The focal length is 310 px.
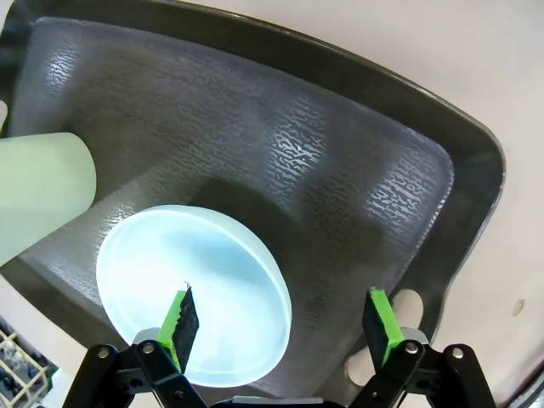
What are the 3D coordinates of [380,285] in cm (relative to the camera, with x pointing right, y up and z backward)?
(6.8, -4.8, -18.5)

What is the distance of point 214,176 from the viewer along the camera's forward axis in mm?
184

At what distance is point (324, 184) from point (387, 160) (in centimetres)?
3.8

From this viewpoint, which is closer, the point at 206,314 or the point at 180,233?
the point at 180,233

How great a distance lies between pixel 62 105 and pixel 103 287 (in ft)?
0.476

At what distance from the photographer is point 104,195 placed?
0.673 feet

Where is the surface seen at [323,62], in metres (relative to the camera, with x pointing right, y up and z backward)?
(0.025, 0.072, -0.138)

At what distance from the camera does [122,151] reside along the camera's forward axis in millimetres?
191

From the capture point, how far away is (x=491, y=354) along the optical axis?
0.189 m

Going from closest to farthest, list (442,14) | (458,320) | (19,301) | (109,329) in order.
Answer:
(442,14)
(458,320)
(109,329)
(19,301)

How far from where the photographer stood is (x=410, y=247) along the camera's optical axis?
0.174 meters

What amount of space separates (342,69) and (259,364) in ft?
0.530

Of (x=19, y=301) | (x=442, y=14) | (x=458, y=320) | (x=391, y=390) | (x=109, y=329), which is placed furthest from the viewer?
(x=19, y=301)

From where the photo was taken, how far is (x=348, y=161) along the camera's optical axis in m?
0.166

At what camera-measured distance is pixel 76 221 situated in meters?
0.220

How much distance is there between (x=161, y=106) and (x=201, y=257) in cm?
9.8

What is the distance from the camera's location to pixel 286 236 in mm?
186

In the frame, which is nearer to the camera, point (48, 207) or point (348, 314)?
point (48, 207)

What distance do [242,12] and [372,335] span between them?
180 millimetres

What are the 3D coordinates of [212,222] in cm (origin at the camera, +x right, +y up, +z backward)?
(-2.5, -0.5, -12.7)

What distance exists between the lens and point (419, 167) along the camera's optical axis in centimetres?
15.9

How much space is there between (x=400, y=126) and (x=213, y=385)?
187 millimetres

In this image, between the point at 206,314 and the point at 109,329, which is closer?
the point at 206,314
